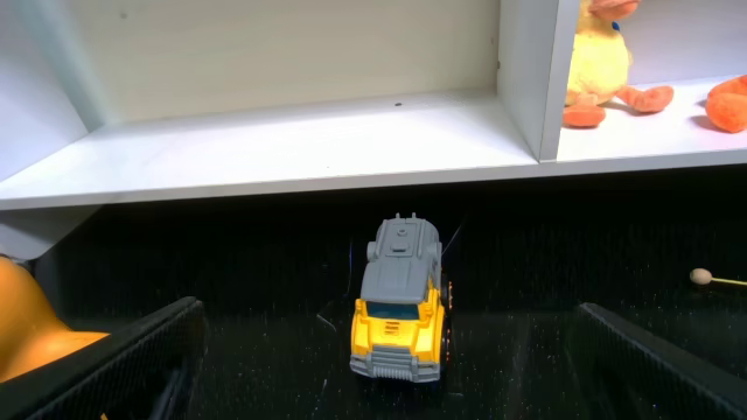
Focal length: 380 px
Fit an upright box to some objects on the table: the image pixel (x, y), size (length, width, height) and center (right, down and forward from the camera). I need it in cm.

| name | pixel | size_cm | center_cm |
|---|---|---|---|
| yellow and gray toy truck | [400, 328] | [9.1, 5.6, 7.7] | [2.4, 6.7, 25.7] |

